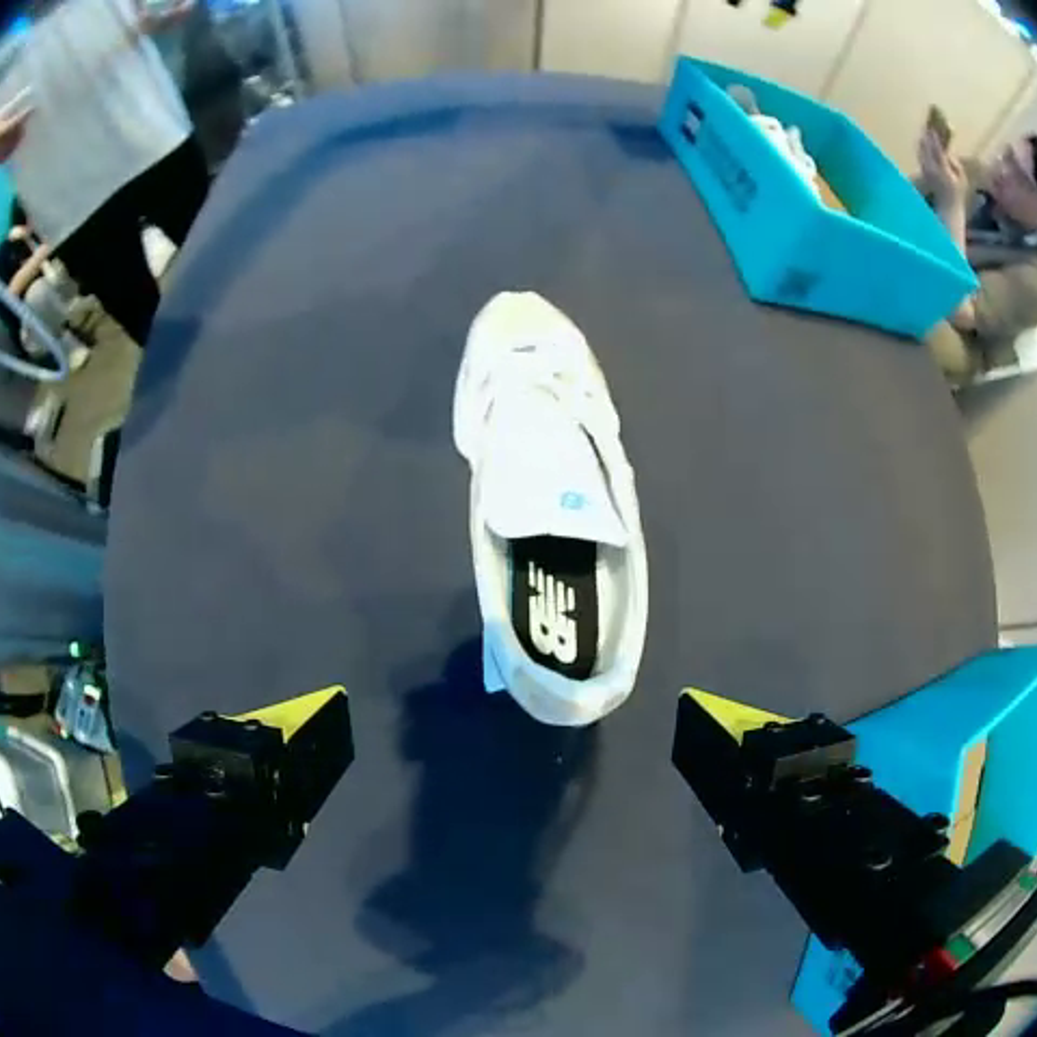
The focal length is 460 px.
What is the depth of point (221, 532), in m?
0.309
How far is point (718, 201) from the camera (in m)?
0.371
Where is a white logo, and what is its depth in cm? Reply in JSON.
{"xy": [554, 599], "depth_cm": 27.3}
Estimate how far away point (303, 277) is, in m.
0.361
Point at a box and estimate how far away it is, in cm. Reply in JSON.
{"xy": [852, 243], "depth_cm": 26.0}
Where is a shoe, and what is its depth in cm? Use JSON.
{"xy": [558, 549], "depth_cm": 27.9}
